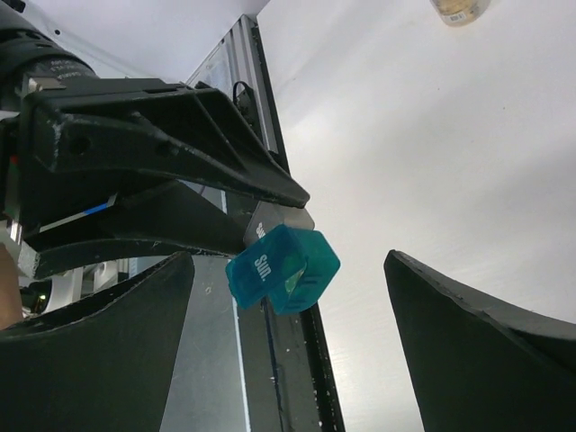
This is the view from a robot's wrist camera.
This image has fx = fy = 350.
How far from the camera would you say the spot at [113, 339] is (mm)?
Roughly 84 mm from the viewpoint.
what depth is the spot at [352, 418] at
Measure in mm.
Estimated at 365 mm.
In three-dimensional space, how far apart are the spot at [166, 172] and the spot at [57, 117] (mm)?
Just about 47 mm.
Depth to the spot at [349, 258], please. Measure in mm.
414 mm.
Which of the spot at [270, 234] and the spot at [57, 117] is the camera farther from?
The spot at [270, 234] is more distant.
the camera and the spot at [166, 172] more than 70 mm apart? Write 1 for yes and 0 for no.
1
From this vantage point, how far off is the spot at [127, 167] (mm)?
About 142 mm from the camera.
